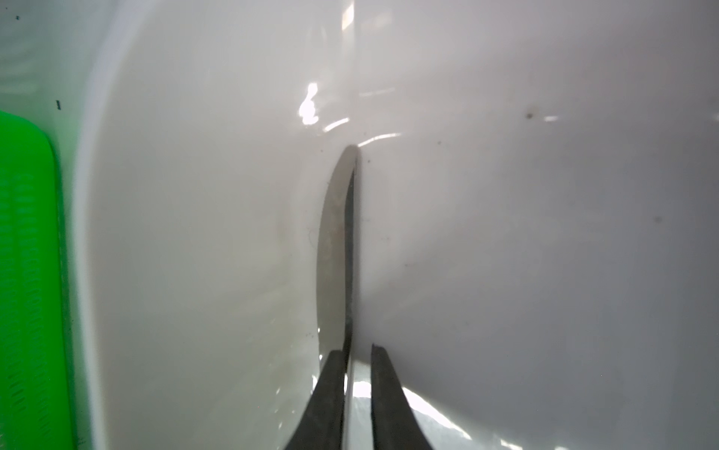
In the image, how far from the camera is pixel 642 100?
0.058 m

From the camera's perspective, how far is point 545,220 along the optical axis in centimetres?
6.9

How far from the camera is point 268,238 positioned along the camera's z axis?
108 mm

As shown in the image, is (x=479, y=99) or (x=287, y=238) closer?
(x=479, y=99)

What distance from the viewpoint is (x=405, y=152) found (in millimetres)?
81

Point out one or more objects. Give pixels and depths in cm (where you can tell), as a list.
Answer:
- knife (334, 241): 9.9 cm
- white tray (195, 233)

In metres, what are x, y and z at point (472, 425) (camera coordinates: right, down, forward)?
(0.040, 0.066, 0.086)

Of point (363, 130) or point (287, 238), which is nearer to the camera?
point (363, 130)

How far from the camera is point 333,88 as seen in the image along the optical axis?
8.4cm

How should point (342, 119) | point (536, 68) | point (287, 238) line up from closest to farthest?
point (536, 68)
point (342, 119)
point (287, 238)

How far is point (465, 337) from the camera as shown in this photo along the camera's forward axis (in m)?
0.084

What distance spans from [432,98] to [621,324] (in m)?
0.076

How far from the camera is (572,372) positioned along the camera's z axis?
0.072 meters

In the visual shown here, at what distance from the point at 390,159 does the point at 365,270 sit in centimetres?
3.9

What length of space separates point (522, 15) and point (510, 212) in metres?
0.047

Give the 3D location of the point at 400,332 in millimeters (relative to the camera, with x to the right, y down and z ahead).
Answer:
(16, 39, 92)

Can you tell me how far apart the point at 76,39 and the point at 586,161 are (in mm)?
278

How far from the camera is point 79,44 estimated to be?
163mm
